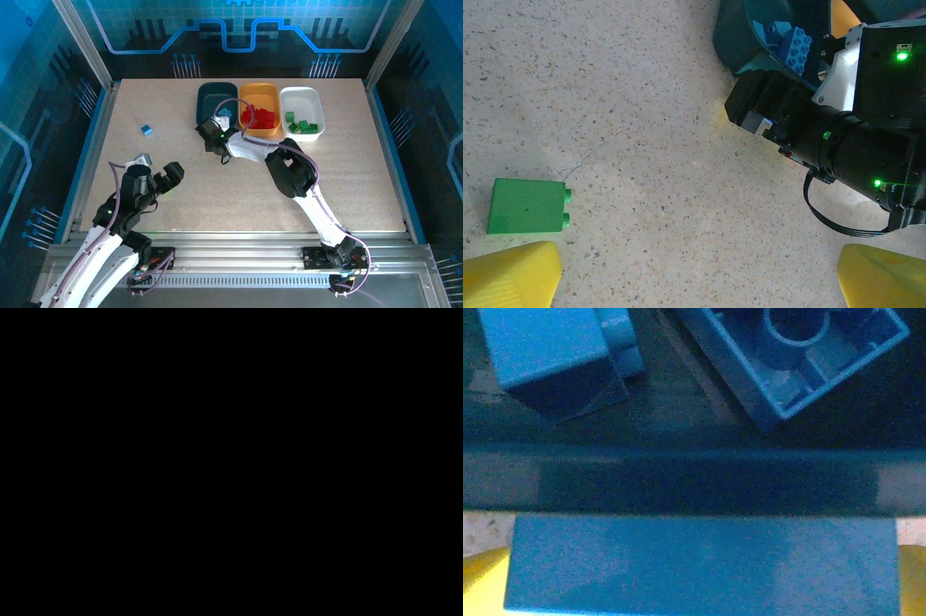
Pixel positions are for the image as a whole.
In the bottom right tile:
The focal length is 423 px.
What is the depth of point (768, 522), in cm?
6.6
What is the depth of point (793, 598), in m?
0.064
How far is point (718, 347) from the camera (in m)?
0.086
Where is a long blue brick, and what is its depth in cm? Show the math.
Pixel: (701, 569)
Edges: (509, 564), (897, 575)
Size in the image = √((897 − 509)² + (575 − 564)²) = 388 px
True size ≈ 6.1 cm
Depth = focal length × true size / size in the image = 423 × 6.1 / 388 = 6.7 cm
